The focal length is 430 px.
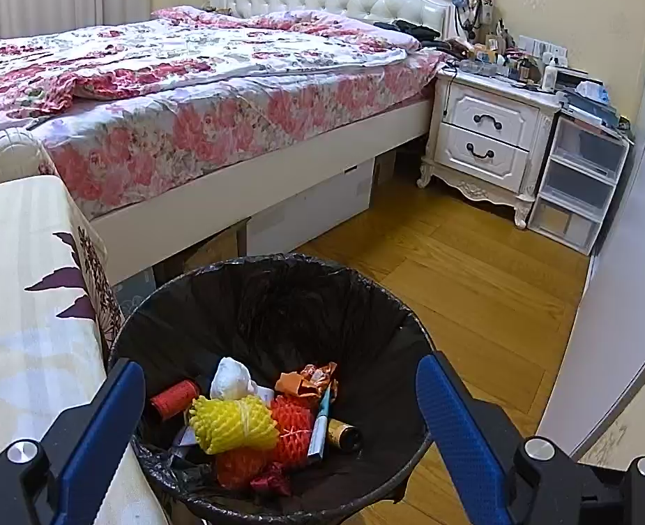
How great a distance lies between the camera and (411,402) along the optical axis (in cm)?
33.7

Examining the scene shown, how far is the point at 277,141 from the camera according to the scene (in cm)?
106.6

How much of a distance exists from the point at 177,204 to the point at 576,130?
58.20 inches

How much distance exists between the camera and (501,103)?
151.3 centimetres

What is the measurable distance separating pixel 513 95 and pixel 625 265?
0.95 metres

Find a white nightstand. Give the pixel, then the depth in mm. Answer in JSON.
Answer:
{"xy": [489, 132], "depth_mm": 1598}

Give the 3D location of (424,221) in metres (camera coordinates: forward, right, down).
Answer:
(1.670, 0.407, -0.160)

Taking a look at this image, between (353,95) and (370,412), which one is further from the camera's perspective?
(353,95)

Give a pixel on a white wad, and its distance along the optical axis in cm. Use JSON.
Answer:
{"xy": [231, 377], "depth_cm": 38.5}

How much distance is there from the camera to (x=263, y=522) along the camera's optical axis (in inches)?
8.51

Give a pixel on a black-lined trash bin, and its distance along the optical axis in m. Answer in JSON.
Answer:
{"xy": [273, 300], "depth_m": 0.437}

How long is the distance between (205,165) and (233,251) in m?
0.33

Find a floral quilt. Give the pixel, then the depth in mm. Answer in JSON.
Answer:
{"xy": [176, 77], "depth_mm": 834}

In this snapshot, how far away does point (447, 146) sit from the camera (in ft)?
5.71

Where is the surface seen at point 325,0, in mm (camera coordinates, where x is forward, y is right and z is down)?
(2097, 49, -1473)

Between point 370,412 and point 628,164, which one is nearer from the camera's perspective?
point 370,412

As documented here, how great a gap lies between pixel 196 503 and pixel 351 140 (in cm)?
126.6

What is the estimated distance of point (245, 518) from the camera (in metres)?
0.22

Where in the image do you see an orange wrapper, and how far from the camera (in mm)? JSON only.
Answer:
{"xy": [308, 377], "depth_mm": 427}

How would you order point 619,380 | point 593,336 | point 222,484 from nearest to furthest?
point 222,484 < point 619,380 < point 593,336

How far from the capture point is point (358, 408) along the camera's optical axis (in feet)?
1.29

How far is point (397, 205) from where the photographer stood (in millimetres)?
1756
